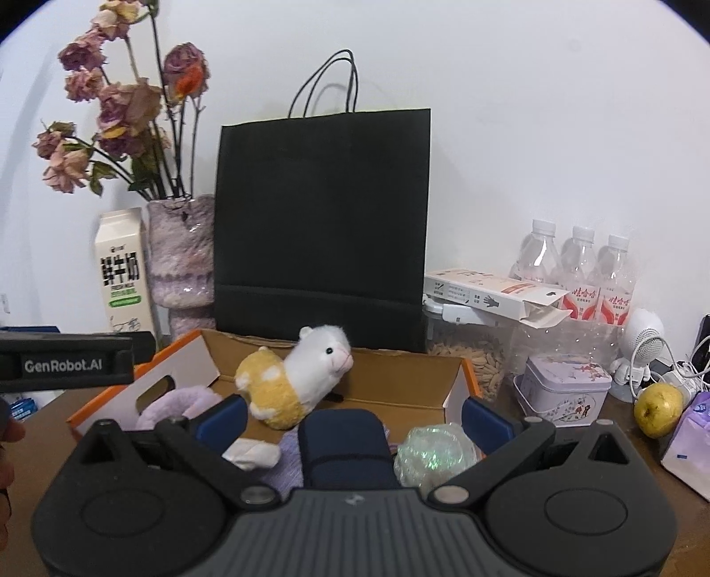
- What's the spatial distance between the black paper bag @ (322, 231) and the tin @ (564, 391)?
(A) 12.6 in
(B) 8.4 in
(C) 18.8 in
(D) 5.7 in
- A
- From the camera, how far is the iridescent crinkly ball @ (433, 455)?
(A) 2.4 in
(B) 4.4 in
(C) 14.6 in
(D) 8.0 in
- D
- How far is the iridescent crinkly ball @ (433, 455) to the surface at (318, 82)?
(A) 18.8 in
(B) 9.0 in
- A
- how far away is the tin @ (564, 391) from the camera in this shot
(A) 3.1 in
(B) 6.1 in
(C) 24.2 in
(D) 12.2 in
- D
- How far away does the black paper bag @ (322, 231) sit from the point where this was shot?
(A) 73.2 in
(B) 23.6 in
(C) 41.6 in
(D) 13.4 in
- D
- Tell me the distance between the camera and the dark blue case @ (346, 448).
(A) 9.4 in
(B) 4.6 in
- A
